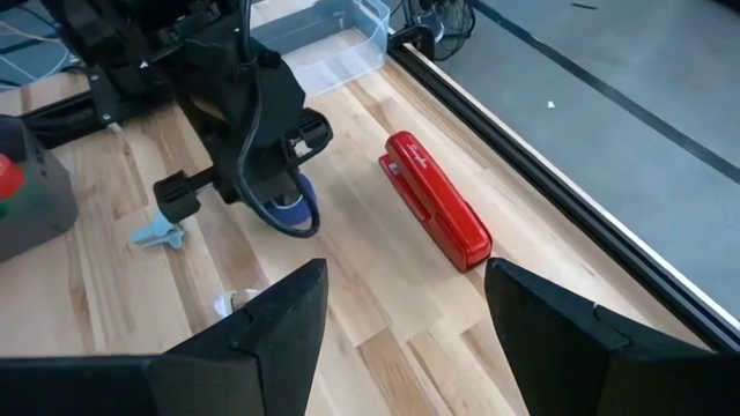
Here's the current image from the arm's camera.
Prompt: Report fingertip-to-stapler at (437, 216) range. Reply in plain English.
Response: Straight-line range from the fingertips to the stapler at (437, 216): 28.7 cm.

